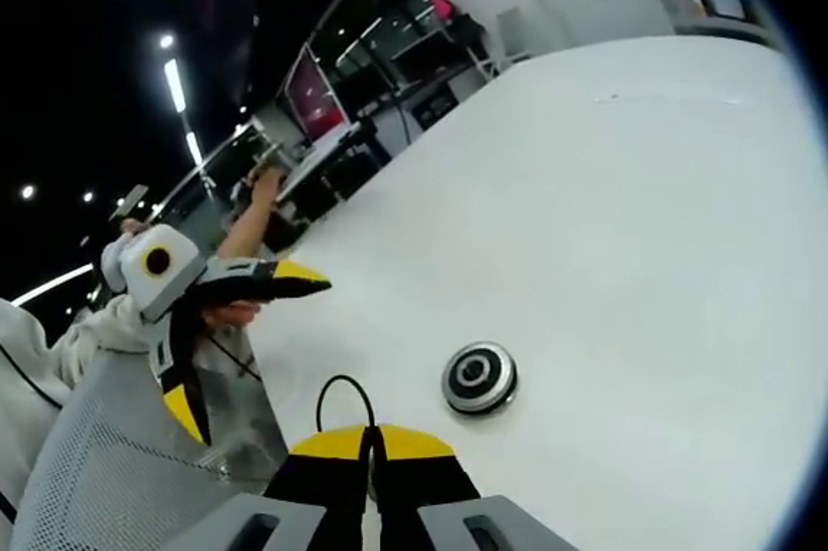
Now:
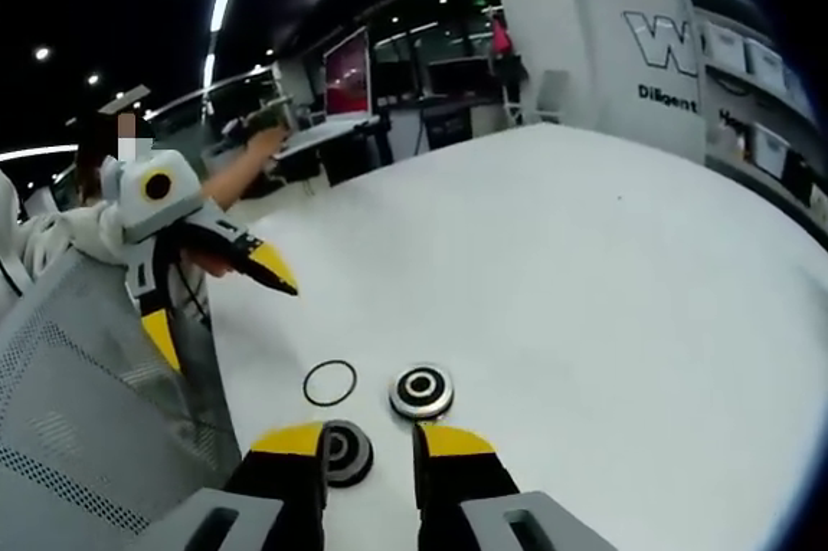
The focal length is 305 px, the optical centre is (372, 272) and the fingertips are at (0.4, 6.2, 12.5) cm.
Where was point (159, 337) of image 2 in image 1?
[180, 412]
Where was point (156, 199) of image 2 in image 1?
[160, 273]
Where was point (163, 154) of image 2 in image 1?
[152, 231]
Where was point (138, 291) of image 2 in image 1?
[160, 370]
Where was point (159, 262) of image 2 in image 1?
[177, 336]
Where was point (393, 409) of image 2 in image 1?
[451, 406]
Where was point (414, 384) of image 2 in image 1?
[466, 373]
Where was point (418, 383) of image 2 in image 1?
[470, 370]
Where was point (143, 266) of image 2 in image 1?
[161, 344]
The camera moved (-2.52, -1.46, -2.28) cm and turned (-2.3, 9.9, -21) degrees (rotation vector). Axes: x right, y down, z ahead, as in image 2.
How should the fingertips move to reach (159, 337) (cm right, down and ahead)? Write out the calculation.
In image 1: (180, 412)
Lens distortion: too large to triangulate
Depth by eye ≈ 16.2 cm
Right of the camera ≈ -14.1 cm
Down from the camera ≈ 4.3 cm
Offset = (right, down, depth) - fingertips = (-14.1, 4.3, 16.2) - (0.4, 6.2, 12.5) = (-14.5, -1.9, 3.7) cm
Between the fingers? no
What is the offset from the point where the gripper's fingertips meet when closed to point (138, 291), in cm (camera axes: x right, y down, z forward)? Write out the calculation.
In image 1: (160, 370)
Lens distortion: large, but it has little effect on this depth
Without the rotation = (160, 370) rotated by (2.3, -9.9, 21) degrees = (49, 266)
Parallax in x = 49 - 138 = -89 px
Pixels from centre = 49 - 372 = -323 px
Depth = (focal length * move right - pixels from centre * move ahead) / parallax = (305 * (-2.52) - (-323) * (-2.28)) / (-89) = (-768.6 - 736.44) / (-89) = -1505.04 / (-89) = 16.9 cm
Right of the camera ≈ -16.5 cm
Down from the camera ≈ 1.3 cm
Offset = (right, down, depth) - fingertips = (-16.5, 1.3, 16.9) - (0.4, 6.2, 12.5) = (-16.9, -4.9, 4.4) cm
Between the fingers? no
